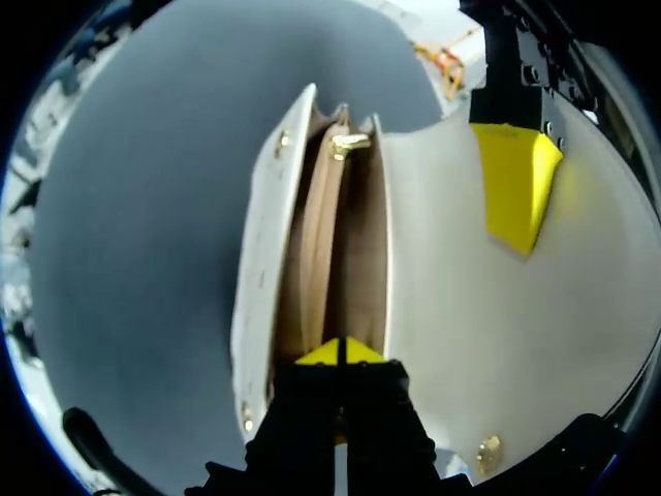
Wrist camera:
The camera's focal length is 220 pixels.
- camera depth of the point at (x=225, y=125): 17 cm
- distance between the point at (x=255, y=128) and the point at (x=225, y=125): 3 cm
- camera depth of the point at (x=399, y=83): 32 cm
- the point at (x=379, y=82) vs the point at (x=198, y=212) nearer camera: the point at (x=198, y=212)
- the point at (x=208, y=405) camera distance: 14 cm
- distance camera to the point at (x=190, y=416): 13 cm
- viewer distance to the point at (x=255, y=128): 19 cm
